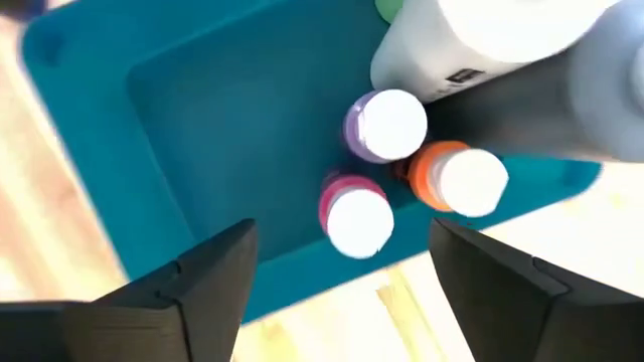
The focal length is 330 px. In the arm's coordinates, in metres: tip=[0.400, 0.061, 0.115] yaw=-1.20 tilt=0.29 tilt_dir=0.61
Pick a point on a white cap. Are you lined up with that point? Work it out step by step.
White cap: pixel (360, 214)
Spot straight below the gripper: (350, 220)
Gap right in the image ~ 0.004 m
Gap up in the image ~ 0.002 m
Image right, in the arm's axes = (cos(yaw), sin(yaw)) = (cos(-1.20), sin(-1.20)) = (0.362, -0.932)
Image up, in the arm's axes = (-sin(yaw), cos(yaw)) = (0.932, 0.362)
Move = gap right * image right + gap up * image up = 0.004 * (0.362, -0.932) + 0.002 * (0.932, 0.362) = (0.003, -0.003) m
New position = tip + move = (0.400, 0.061) + (0.003, -0.003) = (0.403, 0.058) m
Length of the move = sqrt(0.003**2 + (-0.003)**2) = 0.004 m
Lined up (within 0.02 m)? 0.004 < 0.02, so yes
